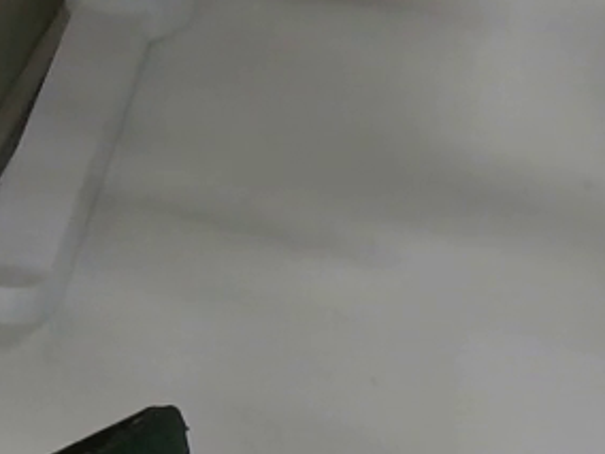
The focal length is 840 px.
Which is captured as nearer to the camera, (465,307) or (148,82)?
(465,307)

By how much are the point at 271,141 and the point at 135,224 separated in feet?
0.231

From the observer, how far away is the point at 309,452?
31.0 centimetres

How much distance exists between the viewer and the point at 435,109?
1.306 ft

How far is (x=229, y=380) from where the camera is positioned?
32.8 cm

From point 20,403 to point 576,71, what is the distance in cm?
29.0

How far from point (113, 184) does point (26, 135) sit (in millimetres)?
38

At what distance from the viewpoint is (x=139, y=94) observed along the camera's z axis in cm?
40.7

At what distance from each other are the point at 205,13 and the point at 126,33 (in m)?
0.045

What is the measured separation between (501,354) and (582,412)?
0.131ft

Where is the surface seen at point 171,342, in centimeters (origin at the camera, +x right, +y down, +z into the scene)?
(-5.0, 4.6, 33.8)

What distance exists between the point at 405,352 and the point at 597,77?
0.589 ft

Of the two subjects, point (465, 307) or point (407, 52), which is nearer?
point (465, 307)

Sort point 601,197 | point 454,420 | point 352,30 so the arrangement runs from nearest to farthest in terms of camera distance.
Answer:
point 454,420 → point 601,197 → point 352,30

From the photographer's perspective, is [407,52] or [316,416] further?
[407,52]

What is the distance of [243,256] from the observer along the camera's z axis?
0.358 meters

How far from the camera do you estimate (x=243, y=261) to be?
0.357 metres

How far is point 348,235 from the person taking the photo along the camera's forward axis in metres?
0.361

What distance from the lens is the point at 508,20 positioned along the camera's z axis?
0.429 meters

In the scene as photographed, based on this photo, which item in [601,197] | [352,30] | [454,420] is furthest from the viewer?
[352,30]

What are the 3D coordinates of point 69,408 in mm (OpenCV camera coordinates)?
(-86, 68, 325)

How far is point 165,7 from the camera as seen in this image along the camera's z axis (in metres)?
0.418

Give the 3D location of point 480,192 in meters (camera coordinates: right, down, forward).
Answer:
(0.079, -0.015, 0.370)
